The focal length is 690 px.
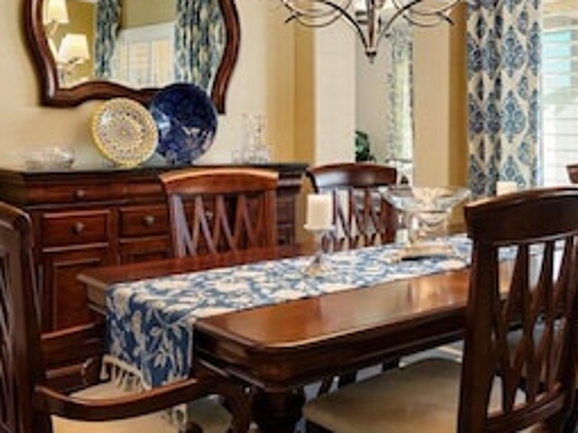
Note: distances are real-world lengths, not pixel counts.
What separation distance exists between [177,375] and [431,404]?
0.65 m

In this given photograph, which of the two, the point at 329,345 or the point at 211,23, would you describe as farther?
the point at 211,23

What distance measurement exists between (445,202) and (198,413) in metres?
1.03

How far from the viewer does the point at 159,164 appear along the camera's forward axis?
12.0 feet

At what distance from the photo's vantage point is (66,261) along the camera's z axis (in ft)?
10.2

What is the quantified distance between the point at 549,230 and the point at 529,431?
53cm

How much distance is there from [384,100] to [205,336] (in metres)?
5.87

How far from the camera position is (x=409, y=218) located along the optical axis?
7.85 ft

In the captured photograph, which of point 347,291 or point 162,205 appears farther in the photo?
point 162,205

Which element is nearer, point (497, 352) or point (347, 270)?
point (497, 352)

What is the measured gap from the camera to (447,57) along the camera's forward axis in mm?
4925

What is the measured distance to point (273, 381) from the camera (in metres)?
1.44

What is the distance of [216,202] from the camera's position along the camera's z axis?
2606 mm

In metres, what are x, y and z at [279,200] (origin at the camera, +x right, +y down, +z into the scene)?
(-0.04, -0.09, 3.79)

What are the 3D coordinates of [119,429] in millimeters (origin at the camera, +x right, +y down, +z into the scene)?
(-391, 490, 1677)

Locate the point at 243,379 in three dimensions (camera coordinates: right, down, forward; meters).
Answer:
(-0.09, 0.35, 1.53)

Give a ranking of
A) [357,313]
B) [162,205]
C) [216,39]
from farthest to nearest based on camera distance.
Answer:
[216,39]
[162,205]
[357,313]

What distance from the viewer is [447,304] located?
169 cm

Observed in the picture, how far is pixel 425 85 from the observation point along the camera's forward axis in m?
5.09

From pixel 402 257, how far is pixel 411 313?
67 centimetres

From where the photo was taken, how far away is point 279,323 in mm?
1573

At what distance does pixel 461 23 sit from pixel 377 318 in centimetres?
387

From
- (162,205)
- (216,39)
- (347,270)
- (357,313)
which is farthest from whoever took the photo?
(216,39)
